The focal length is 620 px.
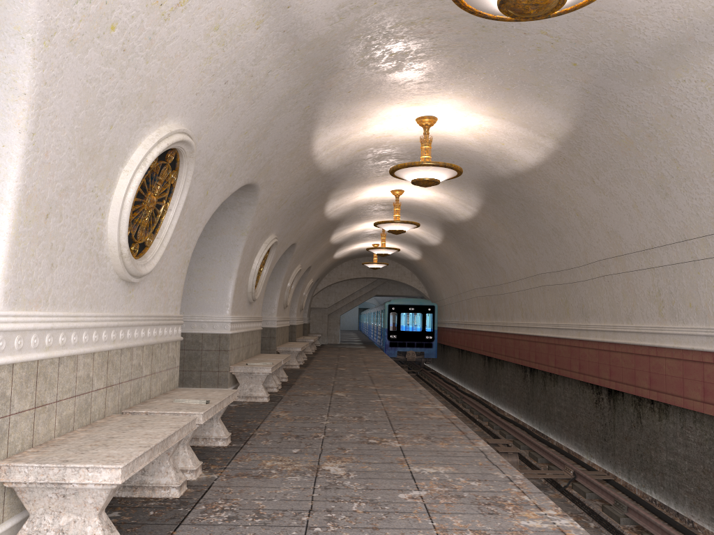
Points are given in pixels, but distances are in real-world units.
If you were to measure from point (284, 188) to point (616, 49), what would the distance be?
490 centimetres

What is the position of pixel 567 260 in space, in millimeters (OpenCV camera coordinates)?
(3525, -123, 10369)

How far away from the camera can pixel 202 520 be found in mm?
3715

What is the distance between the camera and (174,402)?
202 inches

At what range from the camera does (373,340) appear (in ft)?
115

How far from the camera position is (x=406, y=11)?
5.43 meters

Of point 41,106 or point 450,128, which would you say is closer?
point 41,106

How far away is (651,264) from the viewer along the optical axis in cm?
771

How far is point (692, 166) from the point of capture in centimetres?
614

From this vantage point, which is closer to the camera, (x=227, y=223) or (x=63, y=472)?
(x=63, y=472)

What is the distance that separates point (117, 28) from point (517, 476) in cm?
425

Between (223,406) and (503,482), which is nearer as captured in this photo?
(503,482)

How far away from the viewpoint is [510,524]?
3783 millimetres

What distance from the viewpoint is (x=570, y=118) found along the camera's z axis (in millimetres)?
7205

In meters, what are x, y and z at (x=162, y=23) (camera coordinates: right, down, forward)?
(-1.12, -1.41, 3.56)

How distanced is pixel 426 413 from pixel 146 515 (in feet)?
16.2

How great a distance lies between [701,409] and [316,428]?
4230mm

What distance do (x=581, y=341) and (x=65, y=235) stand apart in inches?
343

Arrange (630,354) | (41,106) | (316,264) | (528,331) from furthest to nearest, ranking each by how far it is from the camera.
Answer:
(316,264) → (528,331) → (630,354) → (41,106)

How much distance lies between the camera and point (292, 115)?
6.64 meters

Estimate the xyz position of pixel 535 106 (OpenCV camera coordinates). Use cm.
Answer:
(212, -191, 733)

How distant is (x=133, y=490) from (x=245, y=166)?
3651 millimetres

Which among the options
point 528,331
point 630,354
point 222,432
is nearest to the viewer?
point 222,432
